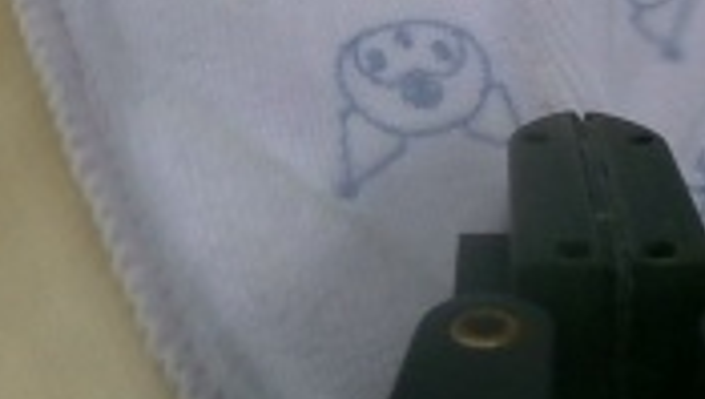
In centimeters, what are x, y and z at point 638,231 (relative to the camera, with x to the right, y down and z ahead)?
(2.7, 0.3, 8.0)

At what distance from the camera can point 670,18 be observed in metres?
0.139

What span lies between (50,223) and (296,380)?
0.033m

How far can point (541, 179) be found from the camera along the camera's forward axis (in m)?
0.090

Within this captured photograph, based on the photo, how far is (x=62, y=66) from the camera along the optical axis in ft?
0.344

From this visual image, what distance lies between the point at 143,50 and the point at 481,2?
47 mm

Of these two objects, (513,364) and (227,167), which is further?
(227,167)

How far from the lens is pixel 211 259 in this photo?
0.326ft

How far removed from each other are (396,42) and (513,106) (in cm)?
1.8

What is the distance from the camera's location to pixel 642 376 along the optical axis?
0.077 metres

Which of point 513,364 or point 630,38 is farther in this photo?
point 630,38

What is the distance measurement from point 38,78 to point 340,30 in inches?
1.46

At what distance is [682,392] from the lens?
76mm

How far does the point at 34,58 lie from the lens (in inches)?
4.20

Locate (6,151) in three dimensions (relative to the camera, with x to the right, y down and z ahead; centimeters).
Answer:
(-3.9, -0.6, 10.8)

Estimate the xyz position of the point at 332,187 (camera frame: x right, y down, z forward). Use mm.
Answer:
(-2, -2, 107)

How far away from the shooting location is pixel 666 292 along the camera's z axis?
75 mm

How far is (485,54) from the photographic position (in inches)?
4.69

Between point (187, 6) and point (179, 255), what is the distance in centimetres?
3.4

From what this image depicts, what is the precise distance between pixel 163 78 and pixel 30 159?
0.017 meters

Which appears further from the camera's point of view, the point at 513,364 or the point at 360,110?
the point at 360,110
